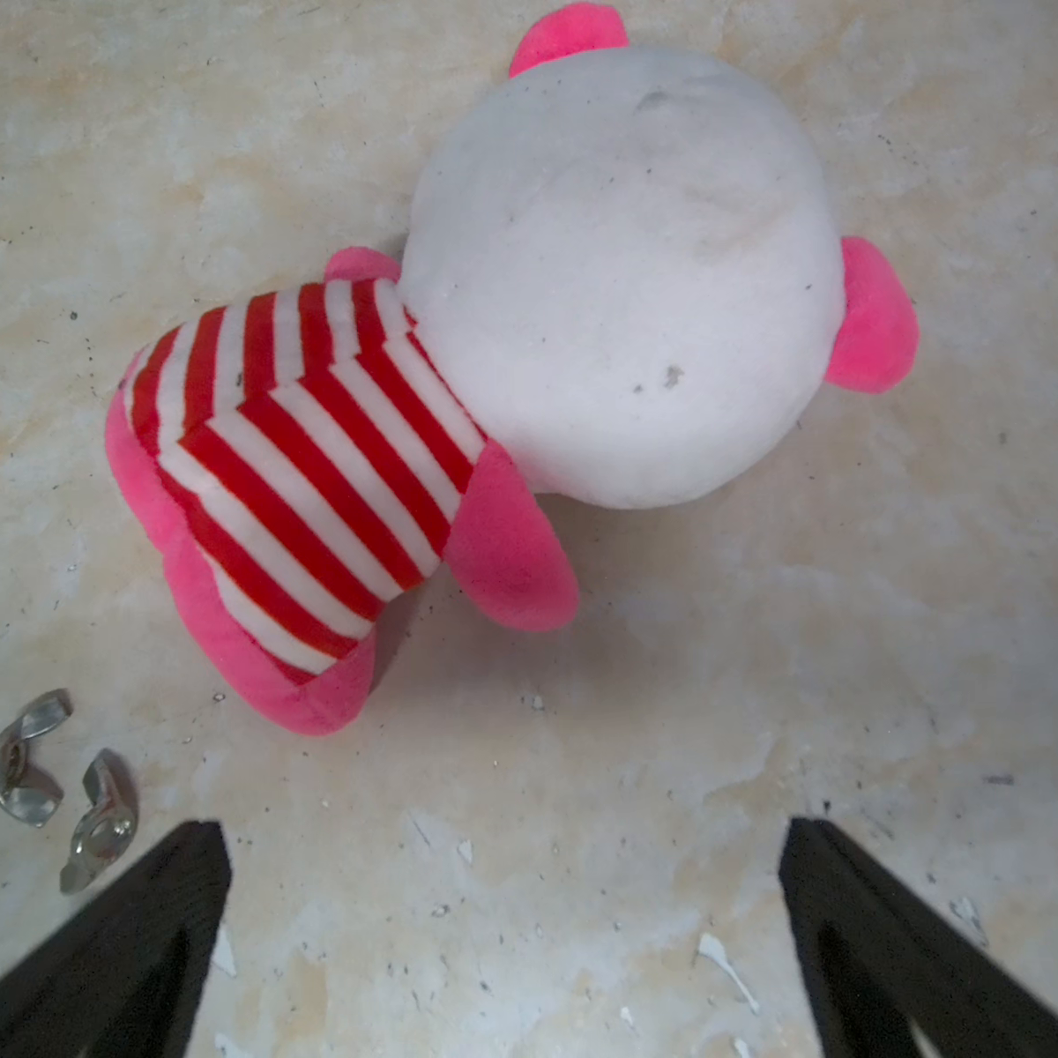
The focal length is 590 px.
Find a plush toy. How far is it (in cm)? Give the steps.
Pixel: (610, 321)
Opposite edges: (175, 596), (806, 138)
Size in pixels = sqrt((806 - 175)**2 + (596 - 138)**2) = 780 px
Real size ~ 16.7 cm
Depth = focal length * real size / size in pixels = 590 * 16.7 / 780 = 12.6 cm
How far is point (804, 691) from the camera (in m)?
0.171
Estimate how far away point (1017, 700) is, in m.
0.165
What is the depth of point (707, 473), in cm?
13.6
